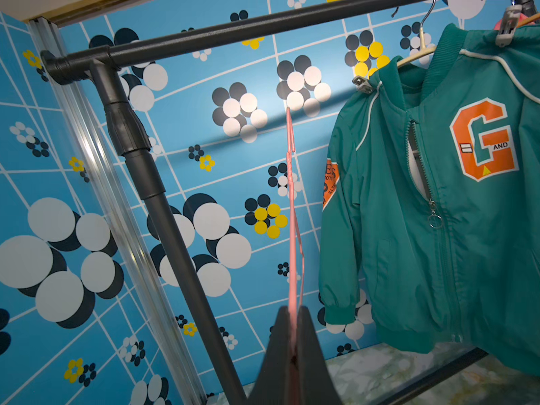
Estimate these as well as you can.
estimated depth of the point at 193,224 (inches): 25
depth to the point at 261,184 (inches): 23
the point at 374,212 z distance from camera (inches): 15
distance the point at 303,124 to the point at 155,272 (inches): 21
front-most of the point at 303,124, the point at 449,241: point at 449,241
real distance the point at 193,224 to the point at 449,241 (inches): 22
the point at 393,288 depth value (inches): 15
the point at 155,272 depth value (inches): 26
